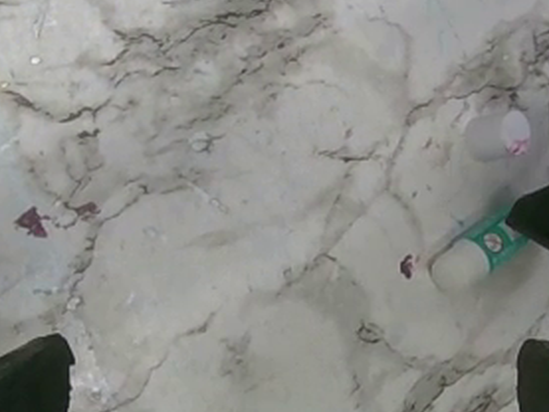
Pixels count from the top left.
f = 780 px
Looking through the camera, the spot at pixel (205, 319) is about 261 mm away.
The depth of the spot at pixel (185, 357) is 256 mm.
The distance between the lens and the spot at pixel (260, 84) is 278 mm.
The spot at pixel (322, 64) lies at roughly 295 mm from the camera.
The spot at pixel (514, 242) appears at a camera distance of 329 mm.
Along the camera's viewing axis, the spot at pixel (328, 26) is 297 mm out.
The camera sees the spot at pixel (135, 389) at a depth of 245 mm.
